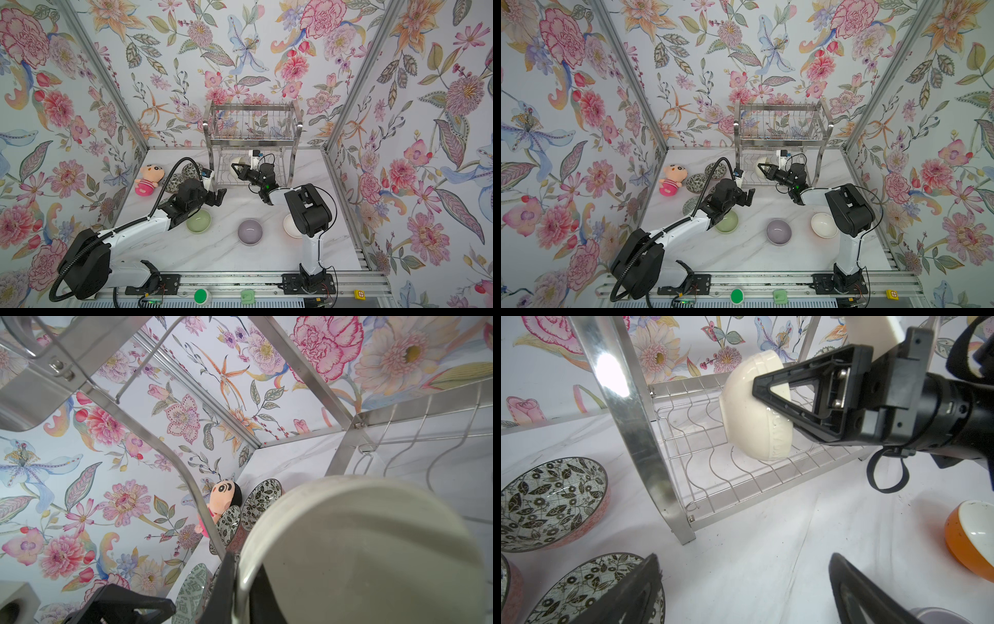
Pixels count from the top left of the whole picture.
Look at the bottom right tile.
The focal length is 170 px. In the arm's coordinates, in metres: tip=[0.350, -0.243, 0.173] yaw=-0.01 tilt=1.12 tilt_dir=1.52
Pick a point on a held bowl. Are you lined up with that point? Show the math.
Held bowl: pixel (749, 417)
Where the gripper would land if lowered vertically: (731, 590)
Error right in the image ≈ 0.006 m
Error up in the image ≈ 0.123 m
Image right, in the arm's axes = (cos(yaw), sin(yaw)) = (cos(-0.01), sin(-0.01)) = (1.000, -0.010)
Image up, in the arm's axes = (-sin(yaw), cos(yaw)) = (0.010, 1.000)
Move = error right × image right + error up × image up = 0.006 × (1.000, -0.010) + 0.123 × (0.010, 1.000) = (0.007, 0.123) m
Goal = tip + move = (0.350, -0.243) + (0.007, 0.123) = (0.357, -0.120) m
Distance to move = √(0.007² + 0.123²) = 0.123 m
Lined up (within 0.02 m)? 0.123 ≥ 0.02, so no
